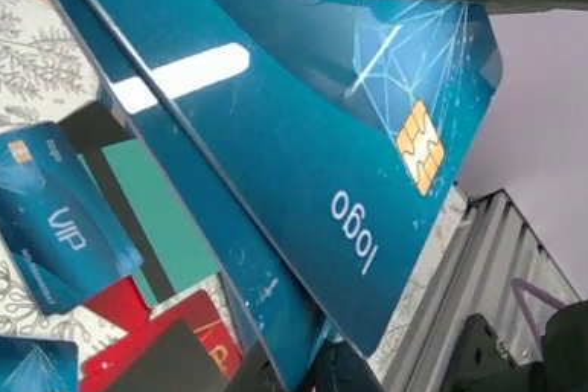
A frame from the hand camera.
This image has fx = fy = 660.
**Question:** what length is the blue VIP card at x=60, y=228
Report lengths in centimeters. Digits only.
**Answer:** 9

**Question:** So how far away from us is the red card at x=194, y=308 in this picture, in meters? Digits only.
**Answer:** 0.34

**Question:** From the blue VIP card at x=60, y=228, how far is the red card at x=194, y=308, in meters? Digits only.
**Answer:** 0.08

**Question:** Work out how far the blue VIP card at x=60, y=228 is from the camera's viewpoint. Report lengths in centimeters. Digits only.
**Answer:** 31

